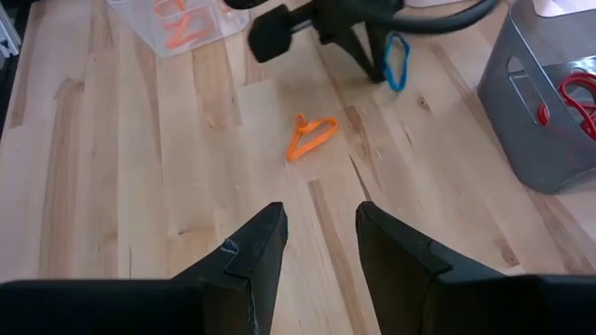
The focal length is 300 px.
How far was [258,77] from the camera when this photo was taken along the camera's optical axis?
0.33 meters

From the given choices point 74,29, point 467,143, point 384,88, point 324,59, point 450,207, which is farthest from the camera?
point 74,29

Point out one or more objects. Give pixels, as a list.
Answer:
- orange rubber band (310, 137)

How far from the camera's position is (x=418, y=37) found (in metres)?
0.32

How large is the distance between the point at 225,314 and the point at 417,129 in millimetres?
270

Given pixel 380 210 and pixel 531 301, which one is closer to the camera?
pixel 531 301

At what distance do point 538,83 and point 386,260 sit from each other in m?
0.20

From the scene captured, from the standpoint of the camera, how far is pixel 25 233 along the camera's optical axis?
28.5cm

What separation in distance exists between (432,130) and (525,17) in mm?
109

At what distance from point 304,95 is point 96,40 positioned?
0.994ft

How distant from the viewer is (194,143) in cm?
30.4

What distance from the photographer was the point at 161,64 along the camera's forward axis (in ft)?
1.18

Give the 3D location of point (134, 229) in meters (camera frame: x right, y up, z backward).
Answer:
(-0.147, -0.058, -0.272)

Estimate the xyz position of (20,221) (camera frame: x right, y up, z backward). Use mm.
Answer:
(-268, -54, -291)

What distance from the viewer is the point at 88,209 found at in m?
0.29

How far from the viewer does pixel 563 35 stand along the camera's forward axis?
0.849 ft

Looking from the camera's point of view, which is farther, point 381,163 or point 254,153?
point 254,153

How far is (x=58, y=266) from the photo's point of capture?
0.27 metres
